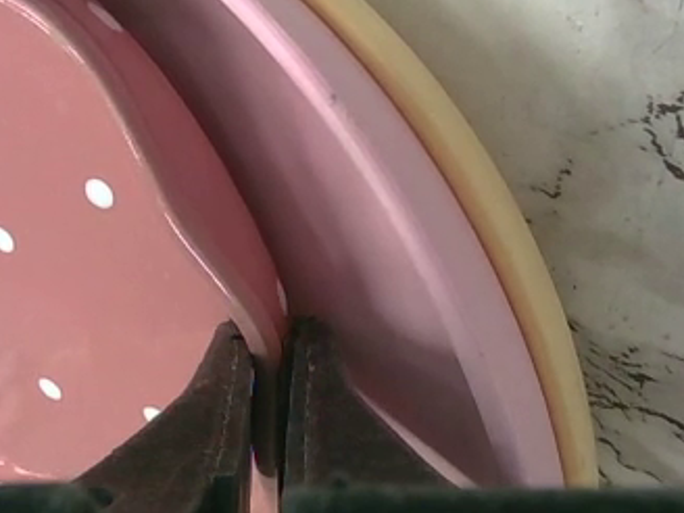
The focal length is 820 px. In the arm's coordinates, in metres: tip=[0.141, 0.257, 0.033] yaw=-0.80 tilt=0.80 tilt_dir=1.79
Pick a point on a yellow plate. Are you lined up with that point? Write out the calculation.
Yellow plate: pixel (399, 71)
Going straight down, the gripper lands at: (368, 289)
Offset right in the picture: about 0.029 m
Offset up in the picture: about 0.057 m
Picture right, in the arm's axes = (cos(yaw), sin(yaw)) = (cos(-0.80), sin(-0.80)) = (0.697, -0.717)
Picture up, in the arm's axes = (-sin(yaw), cos(yaw)) = (0.717, 0.697)
Move = offset right * picture right + offset up * picture up = 0.029 * (0.697, -0.717) + 0.057 * (0.717, 0.697) = (0.061, 0.019) m
Target = tip + move = (0.141, 0.257) + (0.061, 0.019) = (0.202, 0.276) m
Distance to move = sqrt(0.061^2 + 0.019^2) = 0.064 m
Lined up (within 0.02 m)? 0.064 >= 0.02, so no
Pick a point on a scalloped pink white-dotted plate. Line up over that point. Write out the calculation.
Scalloped pink white-dotted plate: pixel (28, 230)
Going straight down, the gripper lands at: (368, 289)
Offset right in the picture: about -0.056 m
Offset up in the picture: about 0.011 m
Picture right, in the arm's axes = (cos(yaw), sin(yaw)) = (cos(-0.80), sin(-0.80)) = (0.697, -0.717)
Picture up, in the arm's axes = (-sin(yaw), cos(yaw)) = (0.717, 0.697)
Move = offset right * picture right + offset up * picture up = -0.056 * (0.697, -0.717) + 0.011 * (0.717, 0.697) = (-0.031, 0.048) m
Target = tip + move = (0.141, 0.257) + (-0.031, 0.048) = (0.110, 0.305) m
Distance to move = sqrt((-0.031)^2 + 0.048^2) = 0.057 m
Lined up to begin with (within 0.02 m)? 0.057 >= 0.02, so no
